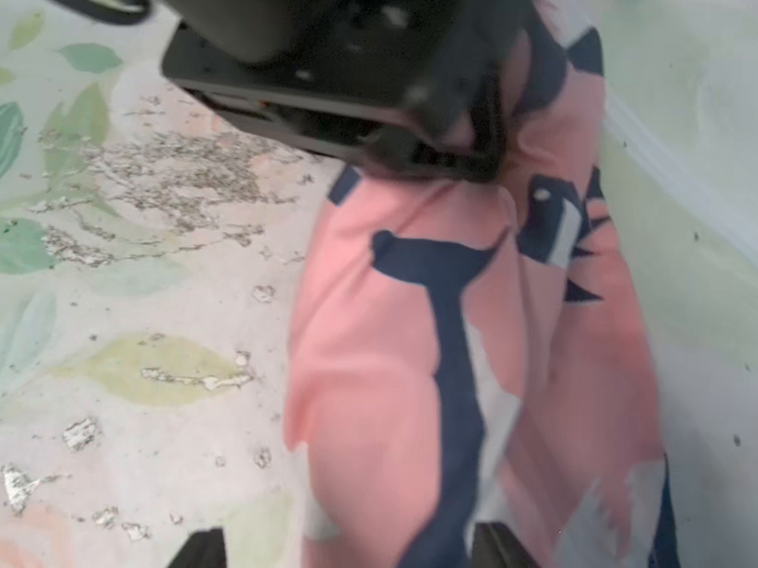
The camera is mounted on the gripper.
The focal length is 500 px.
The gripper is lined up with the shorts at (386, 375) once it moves 1.3cm right and 0.4cm up.
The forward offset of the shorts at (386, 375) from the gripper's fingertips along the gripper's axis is 4.1cm.
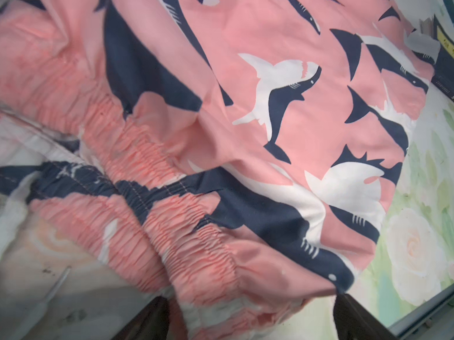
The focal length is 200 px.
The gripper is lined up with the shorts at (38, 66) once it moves 8.7cm left and 9.2cm up.
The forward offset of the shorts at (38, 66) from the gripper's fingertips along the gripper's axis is 2.9cm.
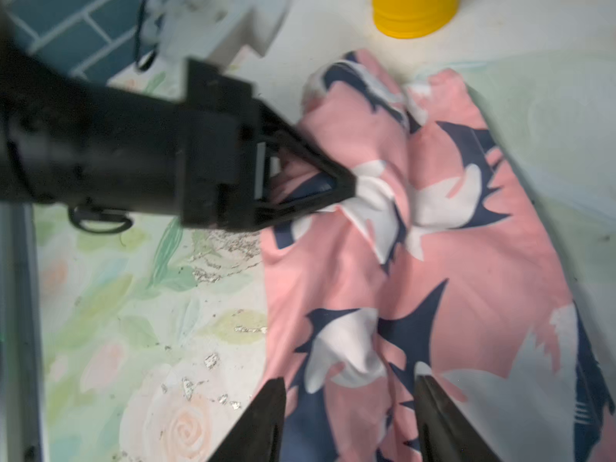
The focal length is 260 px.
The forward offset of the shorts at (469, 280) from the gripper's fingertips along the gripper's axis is 7.5cm.
